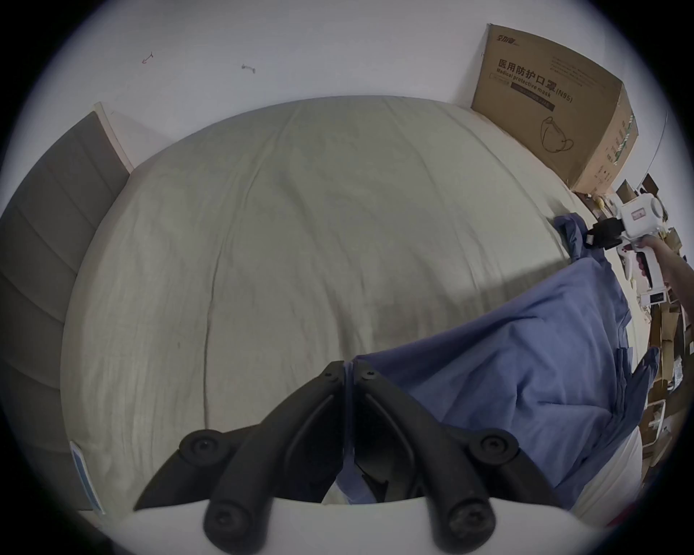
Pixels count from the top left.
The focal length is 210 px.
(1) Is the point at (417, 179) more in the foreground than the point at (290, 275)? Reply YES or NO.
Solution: NO
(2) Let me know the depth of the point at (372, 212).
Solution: The point at (372, 212) lies at roughly 23.2 cm from the camera.
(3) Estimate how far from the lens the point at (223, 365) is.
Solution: The estimated depth of the point at (223, 365) from the camera is 15.1 cm.
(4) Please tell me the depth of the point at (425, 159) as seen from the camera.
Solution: From the viewpoint of this photo, the point at (425, 159) is 30.1 cm away.
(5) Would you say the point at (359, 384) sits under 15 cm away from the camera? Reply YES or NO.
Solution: YES
